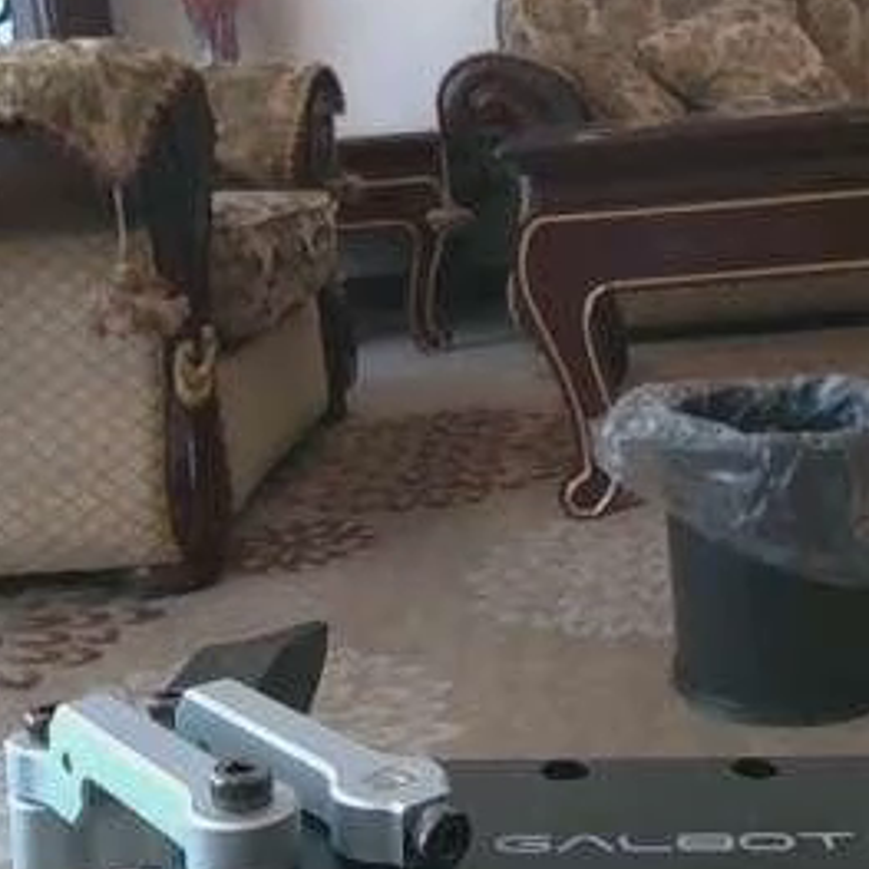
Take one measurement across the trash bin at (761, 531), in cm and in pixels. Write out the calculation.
Actual size ≈ 33.7 cm
Edge pixels: (761, 384), (761, 721)
Size in the image = 721 − 384 = 337 px
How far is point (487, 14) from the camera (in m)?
3.780
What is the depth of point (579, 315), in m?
1.758
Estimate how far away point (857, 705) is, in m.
1.180
